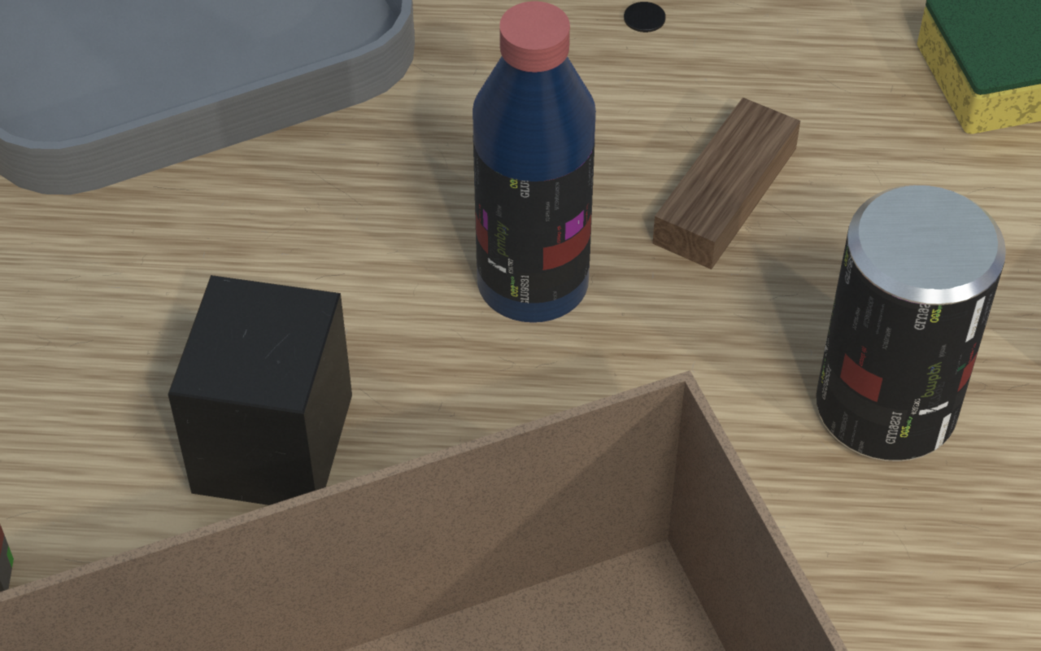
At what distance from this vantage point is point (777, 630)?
759 millimetres

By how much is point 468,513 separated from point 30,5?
0.46 metres

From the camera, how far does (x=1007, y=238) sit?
3.224 ft

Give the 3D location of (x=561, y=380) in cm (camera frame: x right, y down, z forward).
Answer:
(1.9, 2.6, 92.8)

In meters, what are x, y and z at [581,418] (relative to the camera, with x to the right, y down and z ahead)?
(0.024, 0.037, 0.769)

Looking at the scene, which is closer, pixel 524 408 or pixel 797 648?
pixel 797 648

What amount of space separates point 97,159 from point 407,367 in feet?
0.65

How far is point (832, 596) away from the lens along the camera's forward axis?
0.85 meters

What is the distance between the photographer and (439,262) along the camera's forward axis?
0.97 m

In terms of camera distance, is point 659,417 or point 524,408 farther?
point 524,408

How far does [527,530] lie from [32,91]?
0.41 meters

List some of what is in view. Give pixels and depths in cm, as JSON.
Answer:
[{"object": "block", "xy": [725, 183], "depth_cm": 97.8}, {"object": "can", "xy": [908, 321], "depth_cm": 81.6}]

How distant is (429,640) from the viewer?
2.747ft

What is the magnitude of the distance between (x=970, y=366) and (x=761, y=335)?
0.387ft

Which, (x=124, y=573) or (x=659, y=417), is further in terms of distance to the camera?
(x=659, y=417)

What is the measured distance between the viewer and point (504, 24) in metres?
0.83

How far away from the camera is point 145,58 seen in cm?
105.9

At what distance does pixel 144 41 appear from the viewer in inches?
42.02
